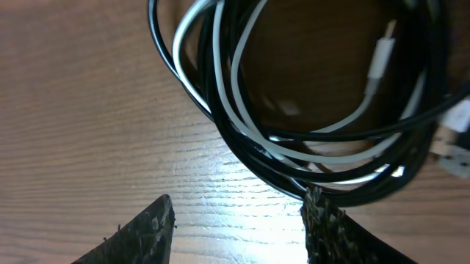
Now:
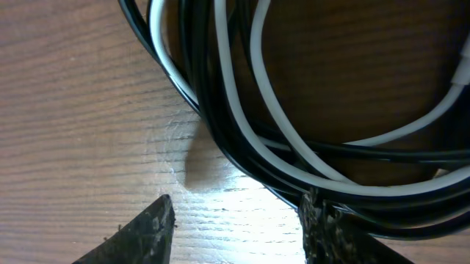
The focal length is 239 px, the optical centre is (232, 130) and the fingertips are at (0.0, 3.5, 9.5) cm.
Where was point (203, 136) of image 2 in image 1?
[207, 122]
